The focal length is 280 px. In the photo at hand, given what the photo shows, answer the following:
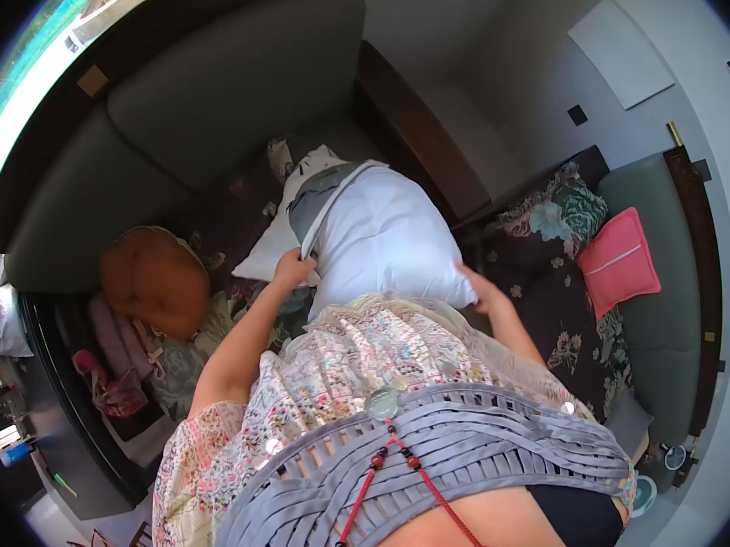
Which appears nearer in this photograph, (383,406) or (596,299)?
(383,406)

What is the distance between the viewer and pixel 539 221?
761 mm

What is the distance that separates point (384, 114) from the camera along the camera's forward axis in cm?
76.3

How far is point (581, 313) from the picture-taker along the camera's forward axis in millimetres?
947

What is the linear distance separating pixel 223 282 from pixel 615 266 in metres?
1.404

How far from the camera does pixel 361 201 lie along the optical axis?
575mm

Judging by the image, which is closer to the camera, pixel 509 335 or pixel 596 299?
pixel 509 335

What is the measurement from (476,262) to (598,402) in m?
1.095

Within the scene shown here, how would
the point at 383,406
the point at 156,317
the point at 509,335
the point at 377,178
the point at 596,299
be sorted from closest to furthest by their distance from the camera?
the point at 383,406 < the point at 509,335 < the point at 377,178 < the point at 156,317 < the point at 596,299

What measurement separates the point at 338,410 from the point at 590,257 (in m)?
1.230

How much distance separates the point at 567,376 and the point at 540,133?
1151 mm

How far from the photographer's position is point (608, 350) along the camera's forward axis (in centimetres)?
97.5

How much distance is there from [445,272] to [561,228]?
0.597 meters

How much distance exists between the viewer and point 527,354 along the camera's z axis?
15.29 inches

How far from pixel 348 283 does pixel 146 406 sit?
2.793 feet

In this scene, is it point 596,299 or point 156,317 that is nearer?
point 156,317

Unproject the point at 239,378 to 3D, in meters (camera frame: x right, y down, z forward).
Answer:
(-0.166, 0.138, 0.324)

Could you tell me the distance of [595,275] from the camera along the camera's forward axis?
83.1cm

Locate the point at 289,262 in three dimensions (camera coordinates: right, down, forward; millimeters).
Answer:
(-138, -20, 502)

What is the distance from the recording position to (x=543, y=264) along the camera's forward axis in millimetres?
879

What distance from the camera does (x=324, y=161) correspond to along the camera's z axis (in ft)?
2.687

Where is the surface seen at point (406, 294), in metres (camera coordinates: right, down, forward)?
(0.074, 0.038, 0.495)

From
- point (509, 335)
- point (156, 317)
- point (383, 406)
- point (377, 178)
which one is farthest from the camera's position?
point (156, 317)
